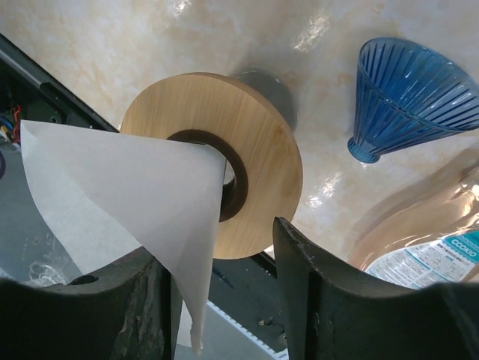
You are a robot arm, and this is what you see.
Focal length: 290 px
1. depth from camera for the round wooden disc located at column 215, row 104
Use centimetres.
~15.4 centimetres.
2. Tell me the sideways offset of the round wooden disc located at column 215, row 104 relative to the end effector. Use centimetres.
Left by 0.9 centimetres.
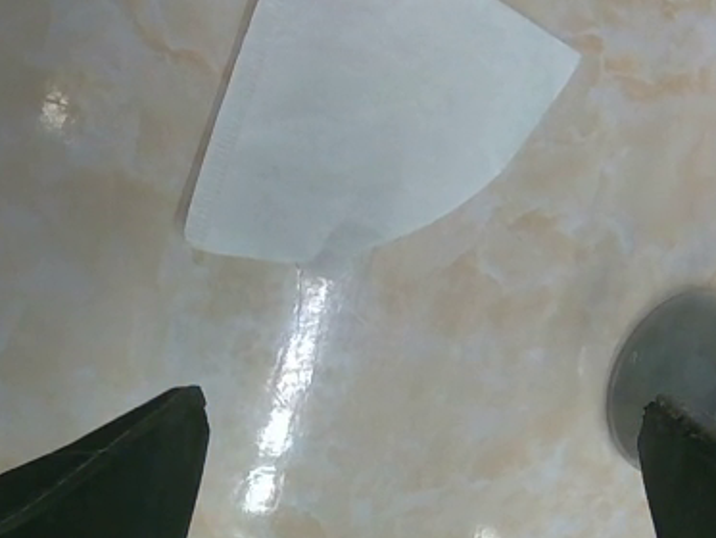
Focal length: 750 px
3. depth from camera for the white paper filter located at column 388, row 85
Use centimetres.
~24.8 centimetres.
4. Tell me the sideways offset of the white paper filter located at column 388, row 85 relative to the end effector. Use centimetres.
Left by 1.0 centimetres.
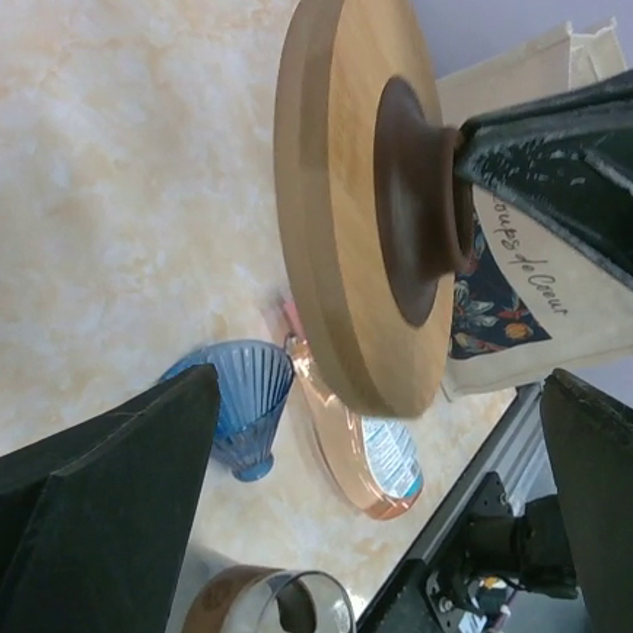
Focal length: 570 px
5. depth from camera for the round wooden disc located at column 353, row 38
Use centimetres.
~11.3 centimetres.
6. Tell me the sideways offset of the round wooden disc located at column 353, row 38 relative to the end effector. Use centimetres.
Left by 0.5 centimetres.
